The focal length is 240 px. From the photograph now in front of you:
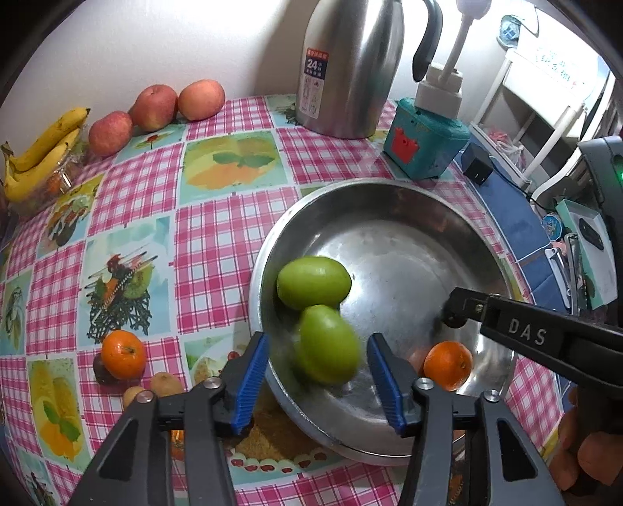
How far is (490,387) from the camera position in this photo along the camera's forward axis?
0.146 m

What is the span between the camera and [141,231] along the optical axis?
187mm

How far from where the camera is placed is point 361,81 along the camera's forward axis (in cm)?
21.4

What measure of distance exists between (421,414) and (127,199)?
1.021 ft

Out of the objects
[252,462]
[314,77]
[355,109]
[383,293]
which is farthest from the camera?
[355,109]

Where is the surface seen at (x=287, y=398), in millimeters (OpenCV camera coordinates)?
(-16, 70, 122)

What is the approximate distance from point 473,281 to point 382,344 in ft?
0.539

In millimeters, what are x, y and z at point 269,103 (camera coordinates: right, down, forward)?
(-76, -281, 315)

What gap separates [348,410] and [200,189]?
24.2 cm

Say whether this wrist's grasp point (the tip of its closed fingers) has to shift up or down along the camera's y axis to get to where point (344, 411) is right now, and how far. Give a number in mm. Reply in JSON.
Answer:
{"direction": "down", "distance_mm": 61}

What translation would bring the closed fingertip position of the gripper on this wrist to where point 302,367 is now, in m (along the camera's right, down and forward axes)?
(-0.008, 0.024, 0.013)

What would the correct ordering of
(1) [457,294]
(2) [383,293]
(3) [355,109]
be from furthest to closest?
1. (3) [355,109]
2. (2) [383,293]
3. (1) [457,294]

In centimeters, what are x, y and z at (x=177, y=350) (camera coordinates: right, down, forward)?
(-10.4, 5.7, 15.2)

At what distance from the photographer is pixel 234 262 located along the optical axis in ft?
0.618

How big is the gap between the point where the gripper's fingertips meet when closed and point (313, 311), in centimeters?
1.9

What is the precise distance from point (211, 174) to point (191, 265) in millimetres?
110

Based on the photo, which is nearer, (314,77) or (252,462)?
(252,462)

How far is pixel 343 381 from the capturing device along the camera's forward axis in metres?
0.138

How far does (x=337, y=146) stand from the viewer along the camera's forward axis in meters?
0.275

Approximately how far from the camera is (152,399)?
0.060 meters

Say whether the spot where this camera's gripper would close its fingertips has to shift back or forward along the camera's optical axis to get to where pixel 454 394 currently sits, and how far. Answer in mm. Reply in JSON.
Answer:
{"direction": "back", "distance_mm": 60}

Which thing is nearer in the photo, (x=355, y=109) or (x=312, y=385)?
(x=312, y=385)

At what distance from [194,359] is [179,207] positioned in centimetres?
14.7

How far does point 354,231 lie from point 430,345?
0.402 feet

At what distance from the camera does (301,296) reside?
0.153 m

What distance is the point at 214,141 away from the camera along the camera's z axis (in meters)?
0.251

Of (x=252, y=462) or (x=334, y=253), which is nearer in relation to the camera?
(x=252, y=462)
